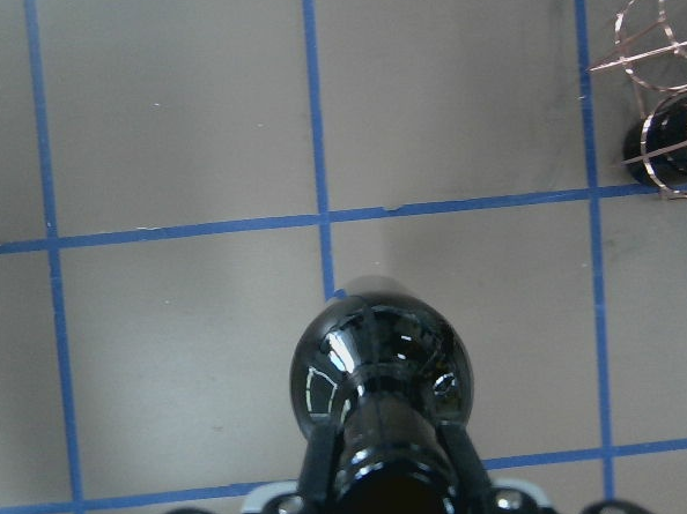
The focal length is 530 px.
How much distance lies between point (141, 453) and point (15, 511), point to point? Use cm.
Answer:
approx. 12.7 cm
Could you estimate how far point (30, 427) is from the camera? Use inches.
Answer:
approx. 19.0 in
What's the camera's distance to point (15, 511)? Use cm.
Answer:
approx. 48.6 cm
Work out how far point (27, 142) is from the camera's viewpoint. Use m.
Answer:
approx. 0.475 m
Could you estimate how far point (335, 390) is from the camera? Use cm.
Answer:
approx. 19.5 cm
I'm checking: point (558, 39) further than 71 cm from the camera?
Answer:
no
